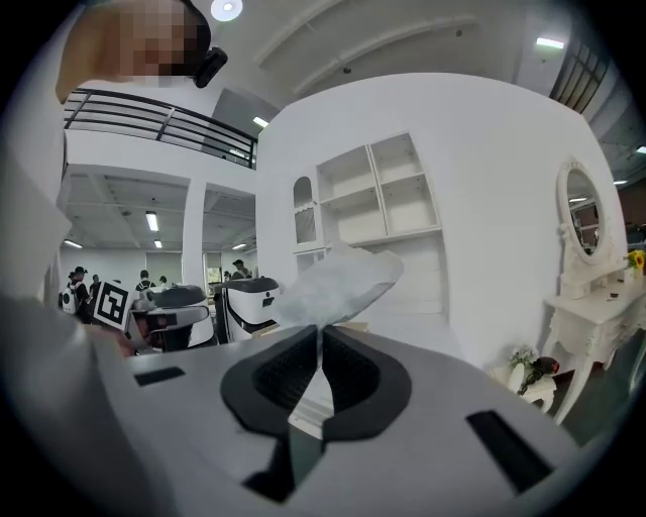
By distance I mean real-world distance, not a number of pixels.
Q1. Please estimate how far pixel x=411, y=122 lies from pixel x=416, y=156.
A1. 45.1 centimeters

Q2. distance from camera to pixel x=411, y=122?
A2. 85.7 centimeters

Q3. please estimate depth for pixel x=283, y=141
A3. 182.4 centimeters

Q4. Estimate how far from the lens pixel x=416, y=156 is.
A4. 74.4 centimeters

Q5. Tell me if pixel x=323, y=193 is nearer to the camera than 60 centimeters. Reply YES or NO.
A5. NO

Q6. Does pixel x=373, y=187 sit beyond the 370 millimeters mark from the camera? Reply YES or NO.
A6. YES

